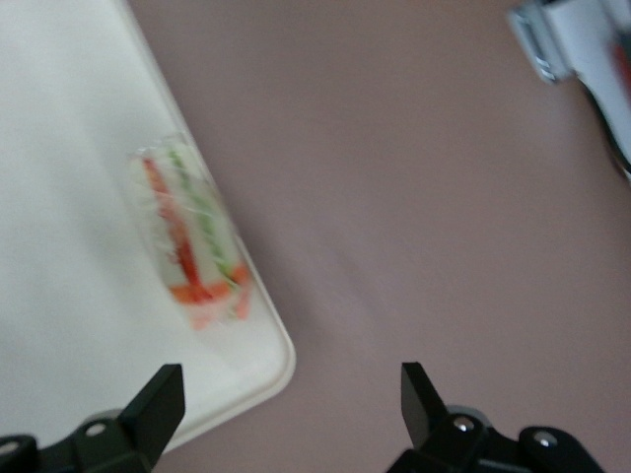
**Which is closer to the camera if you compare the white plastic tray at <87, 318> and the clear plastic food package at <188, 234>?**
clear plastic food package

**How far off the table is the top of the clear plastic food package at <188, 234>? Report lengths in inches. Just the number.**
2.6

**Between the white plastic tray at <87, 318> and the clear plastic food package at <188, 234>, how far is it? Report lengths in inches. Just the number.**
5.1

